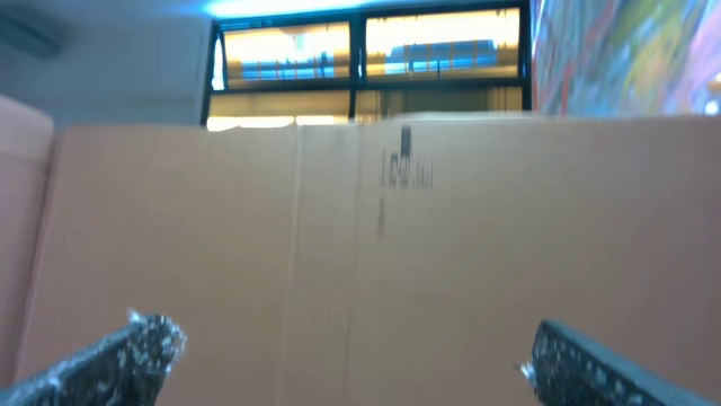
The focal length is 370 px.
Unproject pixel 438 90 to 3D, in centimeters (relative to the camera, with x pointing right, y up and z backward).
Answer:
(53.6, 72.6, -240.3)

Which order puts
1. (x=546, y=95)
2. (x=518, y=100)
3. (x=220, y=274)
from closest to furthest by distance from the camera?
(x=220, y=274)
(x=546, y=95)
(x=518, y=100)

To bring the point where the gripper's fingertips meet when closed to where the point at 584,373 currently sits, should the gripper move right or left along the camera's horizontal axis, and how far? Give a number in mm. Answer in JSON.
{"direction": "right", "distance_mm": 47}

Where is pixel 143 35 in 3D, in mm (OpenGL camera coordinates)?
(-1619, 1256, -2748)

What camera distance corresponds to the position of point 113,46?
279.3 centimetres

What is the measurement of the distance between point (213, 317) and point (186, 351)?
9.6 cm

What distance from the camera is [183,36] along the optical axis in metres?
2.68

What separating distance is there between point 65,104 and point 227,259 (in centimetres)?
294.9

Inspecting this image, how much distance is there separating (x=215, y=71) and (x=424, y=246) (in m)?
2.56

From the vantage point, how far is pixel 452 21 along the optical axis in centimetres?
243.5

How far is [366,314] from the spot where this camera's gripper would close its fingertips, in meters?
0.66

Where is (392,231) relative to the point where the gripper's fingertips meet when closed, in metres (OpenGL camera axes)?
(0.071, -0.026, -0.643)

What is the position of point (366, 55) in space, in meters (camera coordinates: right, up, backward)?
(0.066, 1.007, -2.530)

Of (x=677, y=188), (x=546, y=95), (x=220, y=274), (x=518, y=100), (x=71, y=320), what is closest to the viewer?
(x=677, y=188)

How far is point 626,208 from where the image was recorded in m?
0.65

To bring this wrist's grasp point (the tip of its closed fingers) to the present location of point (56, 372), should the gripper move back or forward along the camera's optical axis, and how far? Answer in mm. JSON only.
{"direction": "back", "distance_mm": 33}

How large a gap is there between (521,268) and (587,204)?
6.61 inches

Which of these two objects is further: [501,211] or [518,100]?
[518,100]

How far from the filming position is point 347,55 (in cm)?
253.0

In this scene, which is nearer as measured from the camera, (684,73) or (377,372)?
(377,372)

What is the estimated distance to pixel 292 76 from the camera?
102.25 inches

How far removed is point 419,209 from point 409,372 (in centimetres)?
31.3

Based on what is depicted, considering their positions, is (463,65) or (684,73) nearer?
(684,73)

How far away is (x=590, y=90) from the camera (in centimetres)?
136.6

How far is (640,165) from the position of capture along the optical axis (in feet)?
2.15

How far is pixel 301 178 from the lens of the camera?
800mm

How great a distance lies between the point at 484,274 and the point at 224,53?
8.820ft
